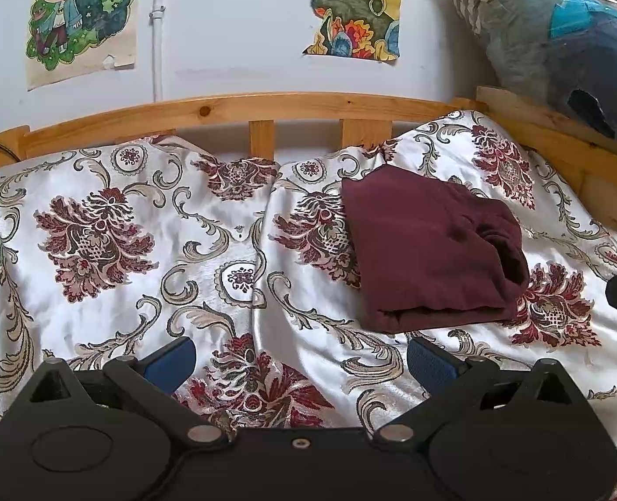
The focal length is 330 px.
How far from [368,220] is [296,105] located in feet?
1.049

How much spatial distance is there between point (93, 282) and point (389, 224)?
36.2 centimetres

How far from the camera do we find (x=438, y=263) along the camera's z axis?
0.331m

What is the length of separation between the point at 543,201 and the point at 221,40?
704 millimetres

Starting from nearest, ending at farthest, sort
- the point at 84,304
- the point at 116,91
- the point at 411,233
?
the point at 84,304, the point at 411,233, the point at 116,91

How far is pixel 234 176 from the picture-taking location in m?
0.562

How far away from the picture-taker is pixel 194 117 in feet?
1.801

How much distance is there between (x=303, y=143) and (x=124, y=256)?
0.435 m

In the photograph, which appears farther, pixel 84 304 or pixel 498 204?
pixel 498 204

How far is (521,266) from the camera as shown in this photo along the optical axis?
0.978ft

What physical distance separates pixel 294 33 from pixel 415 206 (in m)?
0.457

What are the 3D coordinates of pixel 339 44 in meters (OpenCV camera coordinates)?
(0.072, -0.460, 0.624)

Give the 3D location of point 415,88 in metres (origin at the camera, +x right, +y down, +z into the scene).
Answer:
(0.269, -0.408, 0.721)

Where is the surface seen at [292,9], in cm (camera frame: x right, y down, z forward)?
(-3.0, -51.2, 55.9)

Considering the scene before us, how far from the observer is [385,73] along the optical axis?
26.94 inches

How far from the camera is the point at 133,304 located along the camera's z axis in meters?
0.313

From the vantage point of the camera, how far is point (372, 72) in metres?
0.674

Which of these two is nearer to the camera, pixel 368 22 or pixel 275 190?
pixel 275 190

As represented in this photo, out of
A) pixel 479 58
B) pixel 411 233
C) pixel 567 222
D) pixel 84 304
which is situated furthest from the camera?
pixel 479 58

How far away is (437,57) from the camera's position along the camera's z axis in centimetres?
69.5

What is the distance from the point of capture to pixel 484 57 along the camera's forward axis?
72.5cm

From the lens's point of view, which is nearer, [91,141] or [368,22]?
[91,141]

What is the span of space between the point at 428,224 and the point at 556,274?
0.657ft
